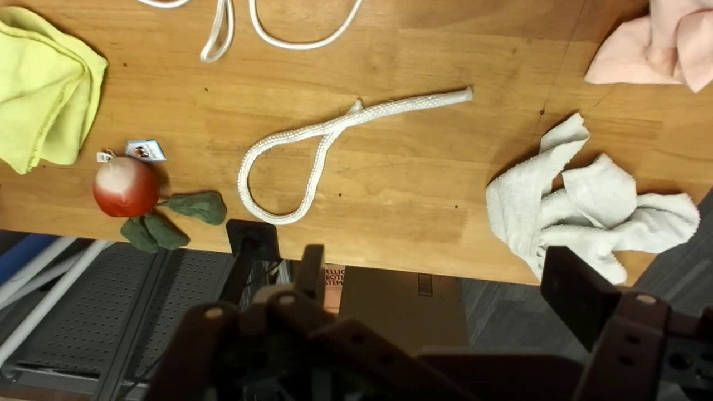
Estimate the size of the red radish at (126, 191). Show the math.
Physical size ≈ 7.8 cm
Opposite edges: (126, 157), (126, 216)
Apparent size = 216 - 157 = 59 px
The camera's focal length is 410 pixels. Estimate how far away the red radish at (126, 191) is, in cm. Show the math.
Depth = focal length * physical size / apparent size = 410 * 7.8 / 59 = 54.2 cm
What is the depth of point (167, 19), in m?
0.43
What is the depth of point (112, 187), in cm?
51.7
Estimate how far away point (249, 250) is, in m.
0.62
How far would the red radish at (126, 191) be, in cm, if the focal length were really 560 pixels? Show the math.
Depth = focal length * physical size / apparent size = 560 * 7.8 / 59 = 74.0 cm
